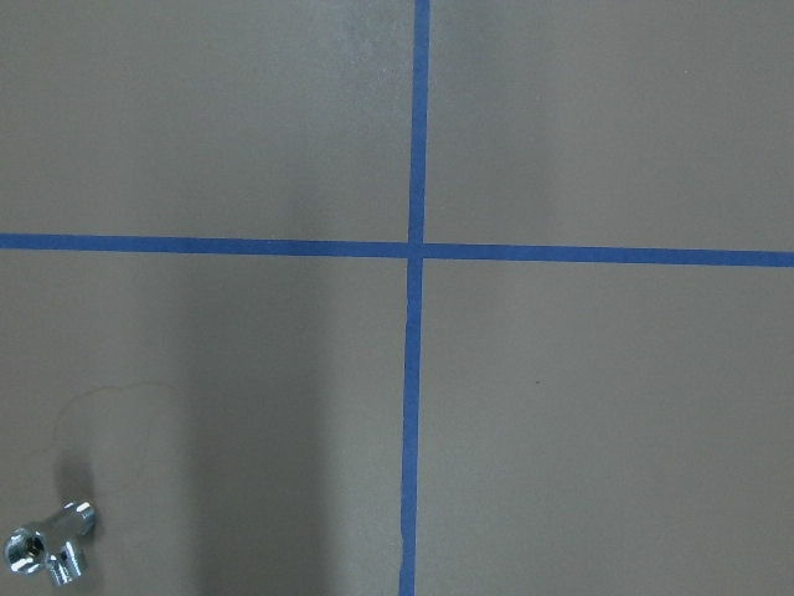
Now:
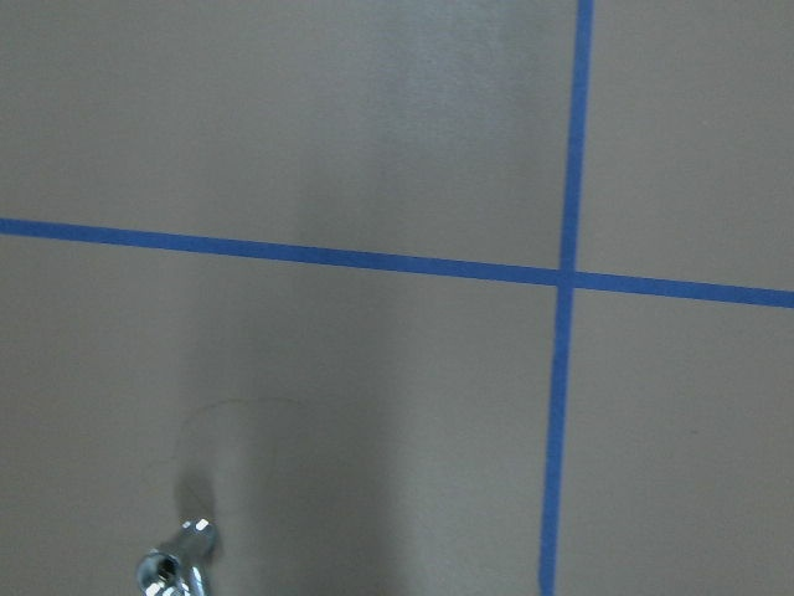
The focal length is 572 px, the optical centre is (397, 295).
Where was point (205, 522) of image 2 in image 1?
[86, 503]
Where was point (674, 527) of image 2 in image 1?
[525, 473]
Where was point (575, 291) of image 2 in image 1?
[423, 261]
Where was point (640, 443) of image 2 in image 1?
[491, 398]
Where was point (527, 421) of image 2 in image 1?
[386, 385]
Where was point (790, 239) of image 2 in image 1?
[617, 202]
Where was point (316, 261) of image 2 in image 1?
[179, 247]
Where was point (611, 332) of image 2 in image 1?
[458, 297]
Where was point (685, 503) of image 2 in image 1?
[534, 450]
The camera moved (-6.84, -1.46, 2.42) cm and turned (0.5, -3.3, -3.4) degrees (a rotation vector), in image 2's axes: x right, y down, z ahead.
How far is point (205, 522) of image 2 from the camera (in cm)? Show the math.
Same point in image 1: (86, 503)
Lens distortion: small
With the camera's turn undone = (86, 503) rotated by (-0.5, 3.3, 3.4) degrees = (115, 485)
Parallax in x = 115 - 205 = -90 px
Pixels from centre = 115 - 397 = -282 px
Depth = (focal length * move right - pixels from centre * move ahead) / parallax = (572 * (-6.84) - (-282) * 2.42) / (-90) = (-3912.48 - (-682.44)) / (-90) = -3230.04 / (-90) = 35.9 cm
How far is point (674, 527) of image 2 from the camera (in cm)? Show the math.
Same point in image 1: (525, 473)
Lens distortion: small
With the camera's turn undone = (525, 473) rotated by (-0.5, 3.3, 3.4) degrees = (549, 489)
Parallax in x = 549 - 674 = -125 px
Pixels from centre = 549 - 397 = 152 px
Depth = (focal length * move right - pixels from centre * move ahead) / parallax = (572 * (-6.84) - 152 * 2.42) / (-125) = (-3912.48 - 367.84) / (-125) = -4280.32 / (-125) = 34.2 cm
